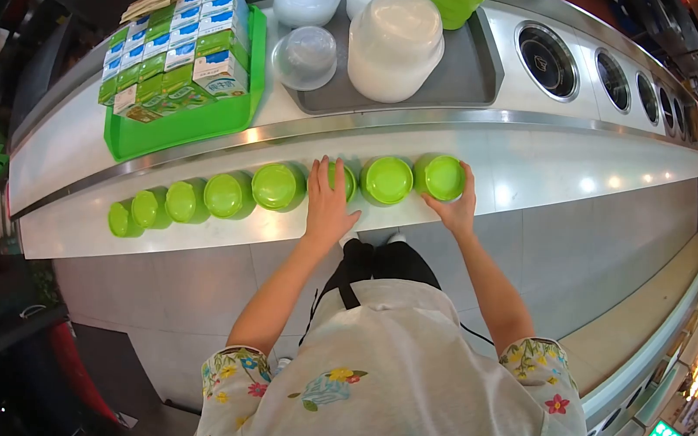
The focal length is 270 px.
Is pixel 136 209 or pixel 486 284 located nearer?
pixel 486 284

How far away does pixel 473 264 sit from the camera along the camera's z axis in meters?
0.462

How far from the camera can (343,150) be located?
1.852ft

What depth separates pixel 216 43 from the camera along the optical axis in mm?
317

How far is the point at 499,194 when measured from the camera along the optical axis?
56.9cm

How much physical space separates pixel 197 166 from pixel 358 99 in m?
0.398

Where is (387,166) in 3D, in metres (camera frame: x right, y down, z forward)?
(0.075, -0.100, 0.511)

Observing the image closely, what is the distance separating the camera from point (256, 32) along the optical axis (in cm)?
39.3

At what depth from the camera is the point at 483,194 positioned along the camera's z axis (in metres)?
0.571

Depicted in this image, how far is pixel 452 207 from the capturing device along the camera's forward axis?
1.618ft

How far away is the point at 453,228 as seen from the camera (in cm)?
49.8

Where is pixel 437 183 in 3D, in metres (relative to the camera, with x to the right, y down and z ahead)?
(0.174, -0.068, 0.504)

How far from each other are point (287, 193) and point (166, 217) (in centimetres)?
30.4

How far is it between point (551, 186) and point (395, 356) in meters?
0.614

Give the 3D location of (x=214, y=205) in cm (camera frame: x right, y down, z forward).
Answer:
(-28.4, -2.6, 51.5)

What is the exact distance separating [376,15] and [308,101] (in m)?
0.210

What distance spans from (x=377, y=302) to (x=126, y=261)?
5.708 feet

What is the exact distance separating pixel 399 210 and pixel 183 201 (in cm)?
48.4

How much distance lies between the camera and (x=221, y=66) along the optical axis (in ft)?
1.057
